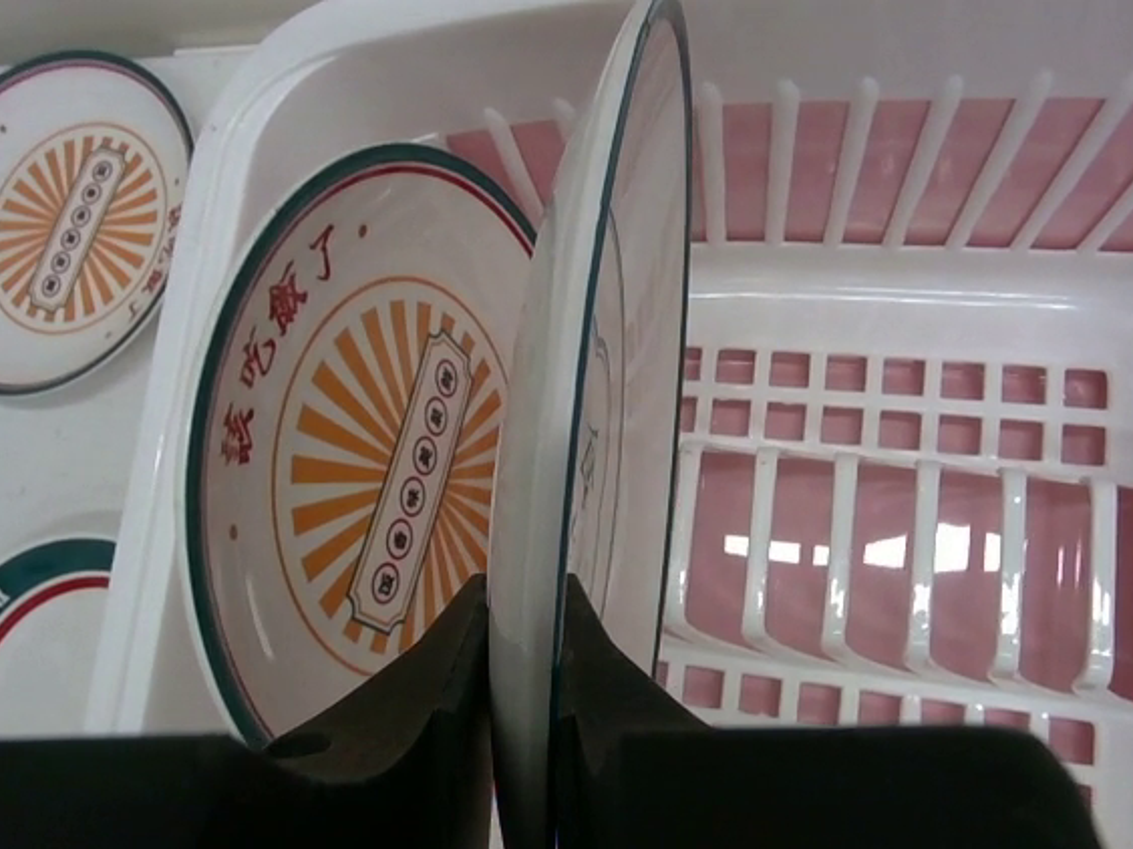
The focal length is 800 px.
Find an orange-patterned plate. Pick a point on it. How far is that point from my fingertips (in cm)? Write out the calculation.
Where the fingertips would meet: at (527, 591), depth ≈ 14.9 cm
Orange-patterned plate: at (49, 186), depth ≈ 40.2 cm
Forward = object depth - fingertip depth = 40.2 - 14.9 = 25.3 cm
Right of the fingertips ≈ -25.3 cm
Down from the fingertips ≈ -17.4 cm
Distance = sqrt(forward^2 + right^2 + down^2) = sqrt(25.3^2 + (-25.3)^2 + (-17.4)^2) = 39.8 cm
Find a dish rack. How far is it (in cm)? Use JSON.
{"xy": [934, 524], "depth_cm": 27.3}
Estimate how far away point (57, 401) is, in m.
0.386
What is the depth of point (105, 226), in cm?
38.9
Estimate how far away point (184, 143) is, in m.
0.374
